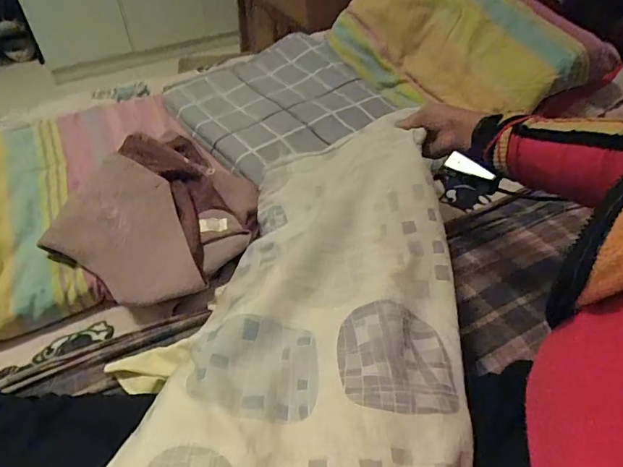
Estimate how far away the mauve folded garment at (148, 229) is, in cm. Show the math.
Edge pixels: (205, 155), (108, 292)
Physical size ≈ 27.0 cm
Size in the image = √((205 − 108)² + (292 − 155)²) = 168 px
Focal length ≈ 460 px
Depth = focal length × physical size ÷ size in the image = 460 × 27.0 ÷ 168 = 73.9 cm
